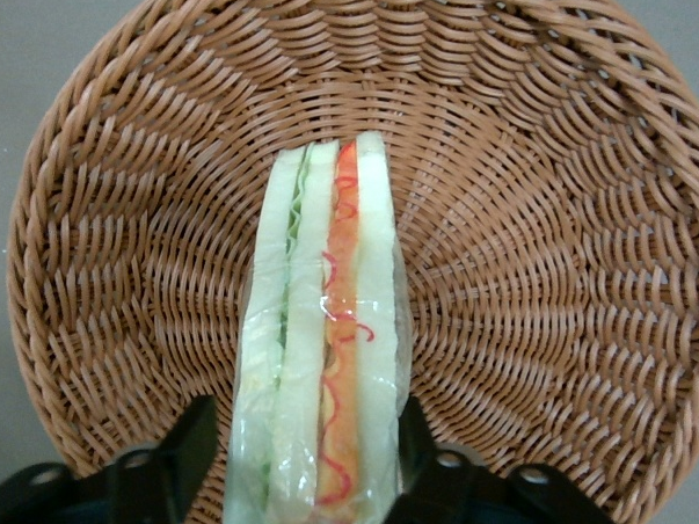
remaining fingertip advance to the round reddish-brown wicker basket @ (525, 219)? 5.3 centimetres.
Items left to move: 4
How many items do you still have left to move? 4 items
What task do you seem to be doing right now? I seem to be picking up a wrapped sandwich from a wicker basket or placing it there.
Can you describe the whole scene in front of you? A round brown wicker basket fills most of the view, resting on a grey surface. A sandwich in clear wrapping, with white bread, a green layer and an orange filling with red squiggles, is in front of the basket's woven interior. Two black gripper fingers reach in from the bottom edge on either side of it.
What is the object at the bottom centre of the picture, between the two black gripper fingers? It is a sandwich in clear plastic wrapping.
